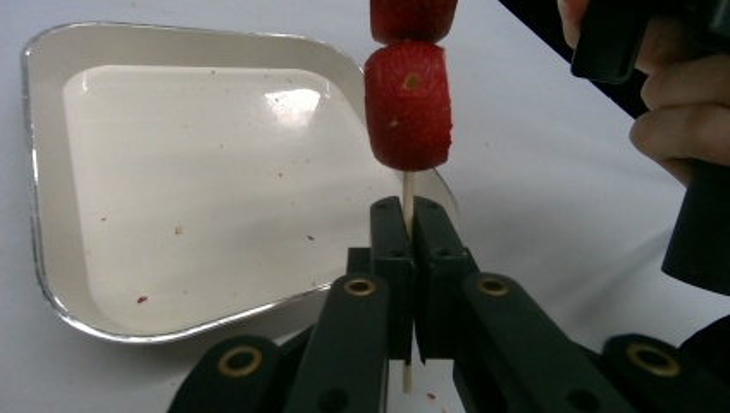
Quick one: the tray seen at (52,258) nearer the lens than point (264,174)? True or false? true
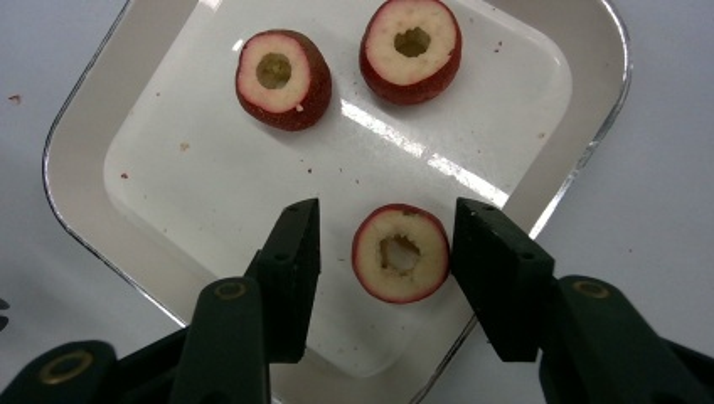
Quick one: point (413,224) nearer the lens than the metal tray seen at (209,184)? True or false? true
